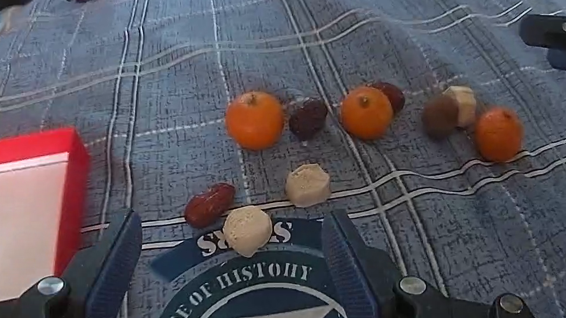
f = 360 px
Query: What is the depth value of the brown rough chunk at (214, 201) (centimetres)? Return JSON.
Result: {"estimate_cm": 18.7}
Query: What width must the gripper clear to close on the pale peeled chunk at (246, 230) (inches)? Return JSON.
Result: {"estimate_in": 1.0}
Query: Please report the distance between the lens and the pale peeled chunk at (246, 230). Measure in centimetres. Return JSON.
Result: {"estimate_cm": 17.0}
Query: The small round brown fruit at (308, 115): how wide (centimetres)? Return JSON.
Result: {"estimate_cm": 2.6}
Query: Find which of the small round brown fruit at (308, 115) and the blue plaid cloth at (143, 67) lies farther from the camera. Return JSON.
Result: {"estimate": "blue plaid cloth"}
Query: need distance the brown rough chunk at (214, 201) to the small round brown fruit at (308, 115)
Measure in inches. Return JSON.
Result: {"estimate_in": 3.0}
